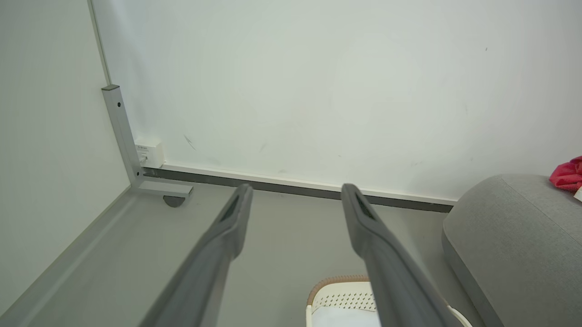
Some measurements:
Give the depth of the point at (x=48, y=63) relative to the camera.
roughly 395 millimetres
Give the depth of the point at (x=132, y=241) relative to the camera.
roughly 633 millimetres
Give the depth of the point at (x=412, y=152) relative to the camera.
roughly 797 millimetres
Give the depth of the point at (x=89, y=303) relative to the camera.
roughly 481 millimetres
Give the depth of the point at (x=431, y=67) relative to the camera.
roughly 643 millimetres
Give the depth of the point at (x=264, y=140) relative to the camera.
roughly 788 millimetres
